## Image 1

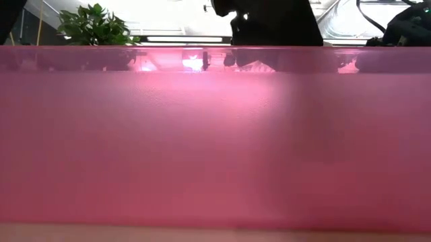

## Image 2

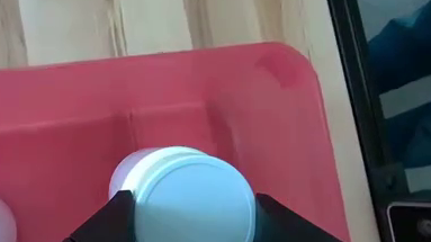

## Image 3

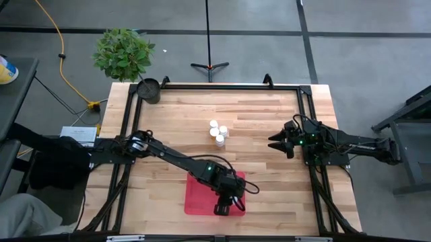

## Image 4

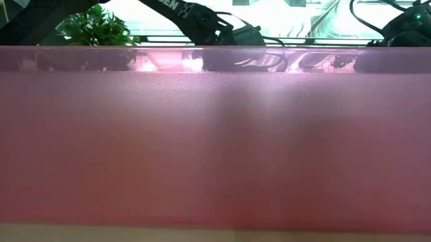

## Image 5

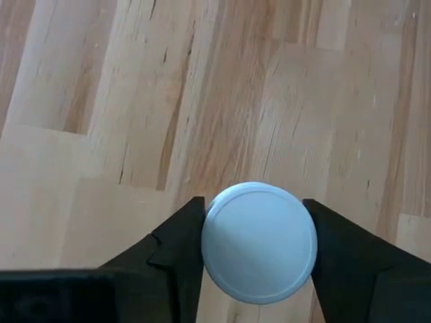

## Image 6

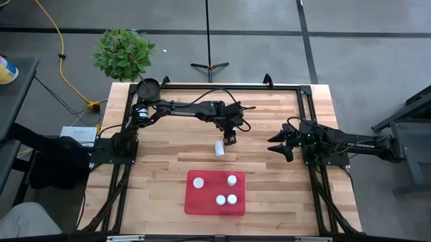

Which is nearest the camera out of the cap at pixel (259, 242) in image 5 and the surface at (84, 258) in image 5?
the cap at pixel (259, 242) in image 5
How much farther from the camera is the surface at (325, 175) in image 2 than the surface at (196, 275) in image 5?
6.1 centimeters
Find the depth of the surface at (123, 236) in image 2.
roughly 7.7 centimeters
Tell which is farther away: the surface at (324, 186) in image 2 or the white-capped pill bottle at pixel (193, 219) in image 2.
the surface at (324, 186) in image 2
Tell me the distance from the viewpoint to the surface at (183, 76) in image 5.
roughly 16.5 centimeters
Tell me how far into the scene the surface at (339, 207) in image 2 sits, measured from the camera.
roughly 14.4 centimeters
